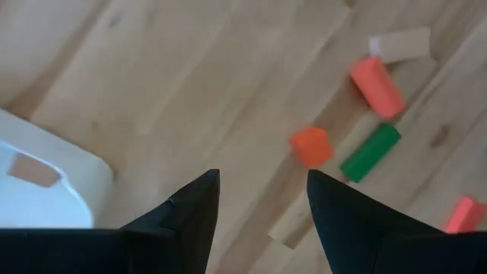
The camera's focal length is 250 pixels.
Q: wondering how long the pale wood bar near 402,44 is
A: 6 cm.
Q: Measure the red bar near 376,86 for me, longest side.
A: About 7 cm, I think.
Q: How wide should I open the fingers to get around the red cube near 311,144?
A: The red cube near 311,144: about 4 cm.
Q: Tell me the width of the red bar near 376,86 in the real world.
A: I'd say 3 cm.
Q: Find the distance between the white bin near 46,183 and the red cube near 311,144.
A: Best guess: 24 cm.
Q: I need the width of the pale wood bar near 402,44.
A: My estimate is 3 cm.
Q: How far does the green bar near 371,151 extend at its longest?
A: Roughly 8 cm.
